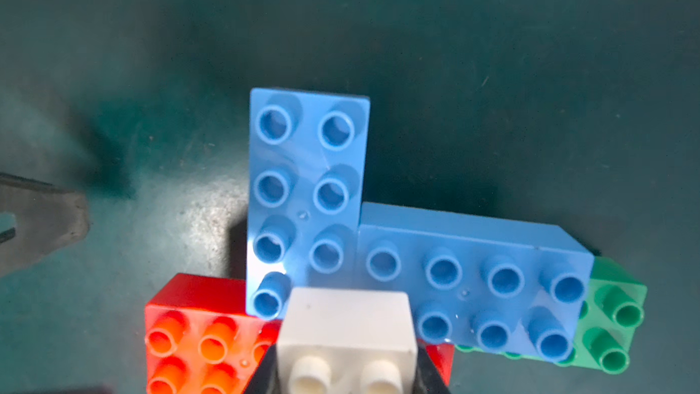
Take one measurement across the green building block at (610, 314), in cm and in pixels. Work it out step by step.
Physical size ≈ 3.1 cm
Edges: (591, 368), (626, 272)
Size in the image = √((626 - 591)² + (368 - 272)²) = 102 px
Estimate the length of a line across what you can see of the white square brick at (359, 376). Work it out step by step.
Physical size ≈ 3.0 cm
Edges: (278, 372), (413, 379)
Size in the image = √((413 - 278)² + (379 - 372)²) = 135 px
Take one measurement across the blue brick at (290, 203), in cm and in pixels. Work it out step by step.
Physical size ≈ 3.1 cm
Edges: (249, 202), (360, 206)
Size in the image = √((360 - 249)² + (206 - 202)²) = 111 px
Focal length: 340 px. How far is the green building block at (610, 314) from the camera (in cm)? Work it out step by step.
Depth = focal length · physical size / size in the image = 340 · 3.1 / 102 = 10.3 cm
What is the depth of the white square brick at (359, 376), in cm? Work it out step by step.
Depth = focal length · physical size / size in the image = 340 · 3.0 / 135 = 7.6 cm
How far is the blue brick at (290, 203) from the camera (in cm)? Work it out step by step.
Depth = focal length · physical size / size in the image = 340 · 3.1 / 111 = 9.5 cm
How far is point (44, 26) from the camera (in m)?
0.117
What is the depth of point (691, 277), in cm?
12.2
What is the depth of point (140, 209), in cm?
13.1
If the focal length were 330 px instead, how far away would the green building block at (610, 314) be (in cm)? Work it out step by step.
Depth = focal length · physical size / size in the image = 330 · 3.1 / 102 = 10.0 cm
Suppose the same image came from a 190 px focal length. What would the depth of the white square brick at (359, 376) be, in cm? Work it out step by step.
Depth = focal length · physical size / size in the image = 190 · 3.0 / 135 = 4.2 cm
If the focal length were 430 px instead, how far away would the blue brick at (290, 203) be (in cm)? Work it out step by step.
Depth = focal length · physical size / size in the image = 430 · 3.1 / 111 = 12.0 cm
